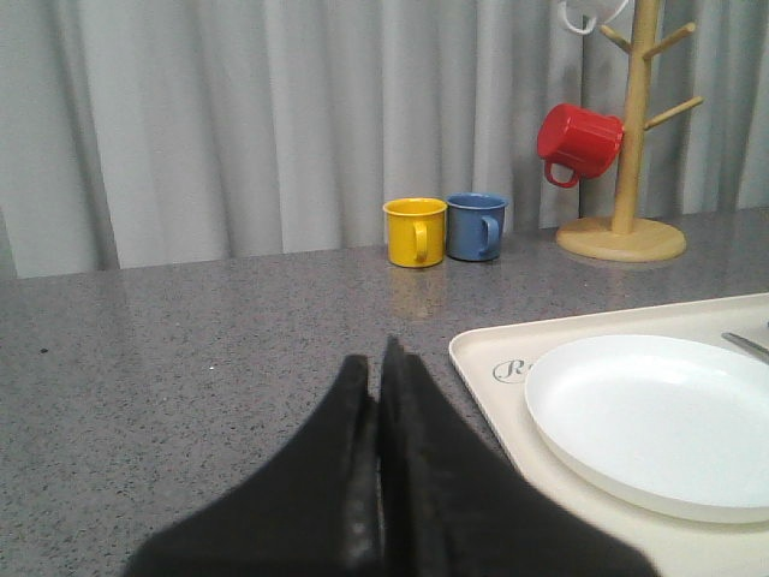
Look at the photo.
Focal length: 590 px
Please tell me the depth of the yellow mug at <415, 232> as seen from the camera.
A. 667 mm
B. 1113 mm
A. 667 mm
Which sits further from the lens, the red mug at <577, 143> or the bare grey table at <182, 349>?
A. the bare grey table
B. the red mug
B. the red mug
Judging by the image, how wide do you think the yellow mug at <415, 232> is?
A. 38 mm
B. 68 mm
B. 68 mm
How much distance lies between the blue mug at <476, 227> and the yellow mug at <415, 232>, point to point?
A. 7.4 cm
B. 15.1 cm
A. 7.4 cm
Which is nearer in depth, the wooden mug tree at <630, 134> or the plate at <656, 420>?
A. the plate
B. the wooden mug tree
A. the plate
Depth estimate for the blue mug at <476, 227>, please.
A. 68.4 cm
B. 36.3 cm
A. 68.4 cm
